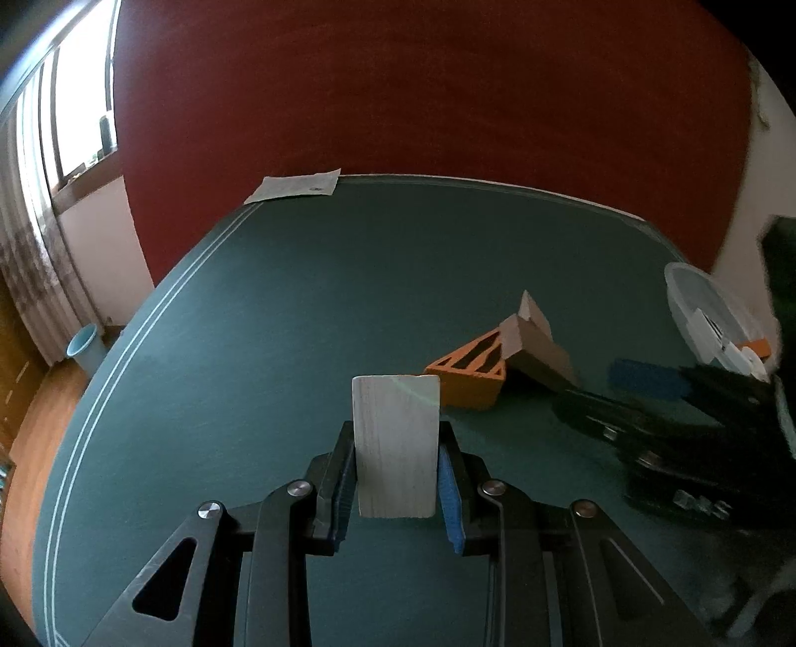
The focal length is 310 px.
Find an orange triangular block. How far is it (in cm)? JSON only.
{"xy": [470, 371], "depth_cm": 15.2}
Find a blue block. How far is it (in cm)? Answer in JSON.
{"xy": [646, 377], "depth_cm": 14.2}
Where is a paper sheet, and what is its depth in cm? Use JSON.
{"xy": [298, 186], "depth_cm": 41.0}
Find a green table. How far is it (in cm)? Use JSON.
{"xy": [298, 309], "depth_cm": 22.3}
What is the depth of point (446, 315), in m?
0.22
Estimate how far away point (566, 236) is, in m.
0.33
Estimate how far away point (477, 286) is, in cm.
24.7
